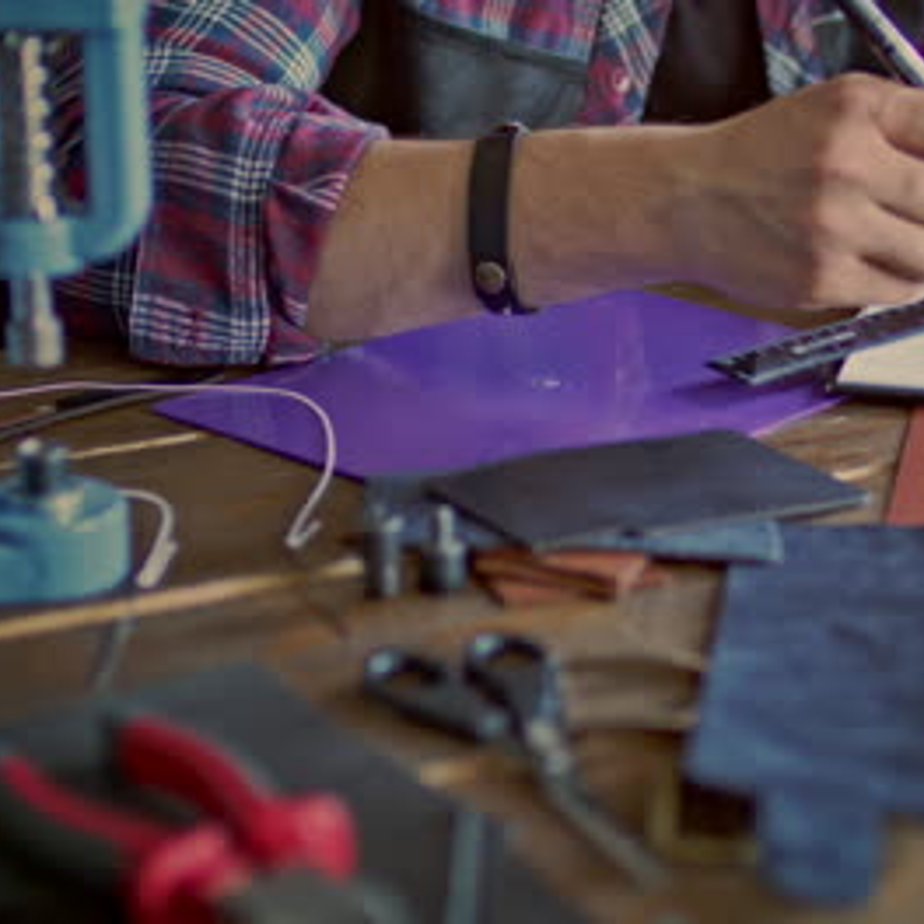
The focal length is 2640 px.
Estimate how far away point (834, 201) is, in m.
0.938
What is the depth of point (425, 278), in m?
1.028
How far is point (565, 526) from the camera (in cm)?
83.9
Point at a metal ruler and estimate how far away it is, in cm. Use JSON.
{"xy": [887, 327], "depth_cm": 104.2}
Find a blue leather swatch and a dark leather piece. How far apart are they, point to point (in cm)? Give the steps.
Blue leather swatch: pixel (831, 701), depth ≈ 73.6 cm
Dark leather piece: pixel (642, 488), depth ≈ 87.0 cm
Difference in the image plane ≈ 8.0 cm
Depth difference = 87.0 − 73.6 = 13.4 cm
Total distance = √(difference in the image plane² + depth difference²) = √(8.0² + 13.4²) = 15.6 cm
